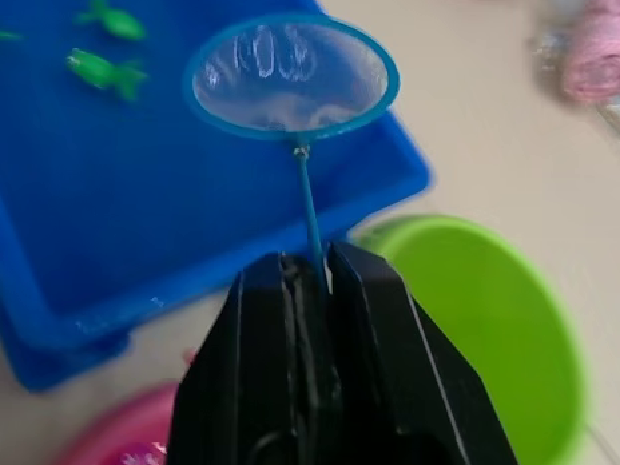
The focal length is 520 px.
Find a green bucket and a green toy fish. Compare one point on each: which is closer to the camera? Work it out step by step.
Green bucket: at (460, 251), depth ≈ 23.7 cm
Green toy fish: at (118, 22), depth ≈ 30.1 cm
Compare the depths: 23.7 < 30.1
Answer: green bucket
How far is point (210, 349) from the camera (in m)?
0.067
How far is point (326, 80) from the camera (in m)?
0.187
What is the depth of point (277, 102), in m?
0.185
